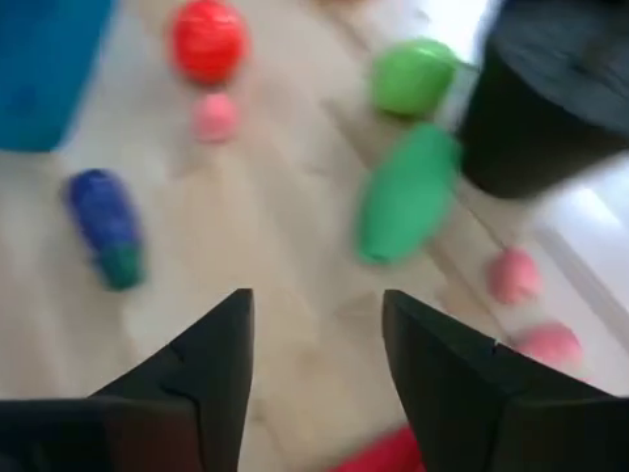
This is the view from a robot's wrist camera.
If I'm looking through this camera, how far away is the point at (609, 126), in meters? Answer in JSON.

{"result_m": 0.214}

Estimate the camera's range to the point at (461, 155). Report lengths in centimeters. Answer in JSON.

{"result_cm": 29.0}

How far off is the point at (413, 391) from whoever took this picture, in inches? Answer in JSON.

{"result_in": 3.7}

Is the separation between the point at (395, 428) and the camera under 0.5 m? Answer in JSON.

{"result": true}

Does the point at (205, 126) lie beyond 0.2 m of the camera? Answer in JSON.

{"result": true}

